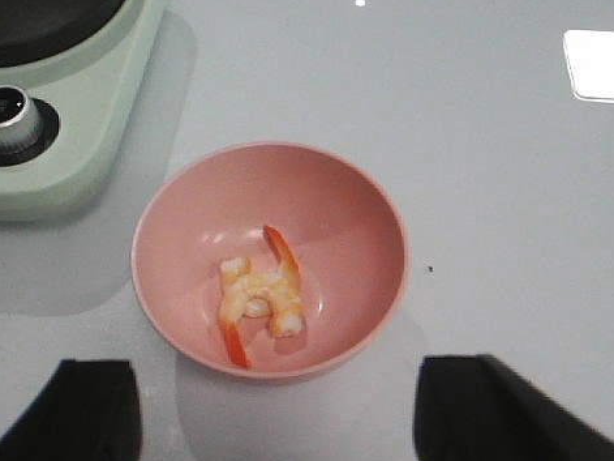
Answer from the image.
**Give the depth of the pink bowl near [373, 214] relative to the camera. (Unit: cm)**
~34.1 centimeters

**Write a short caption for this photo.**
A few shrimp with orange tails sit in a pink bowl on a pale tabletop.

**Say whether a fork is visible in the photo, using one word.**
No

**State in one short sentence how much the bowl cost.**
I can't tell the bowl's price from a photo.

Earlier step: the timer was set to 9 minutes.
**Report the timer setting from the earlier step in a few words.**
9 minutes

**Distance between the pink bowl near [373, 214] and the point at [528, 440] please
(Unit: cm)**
~25.4 centimeters

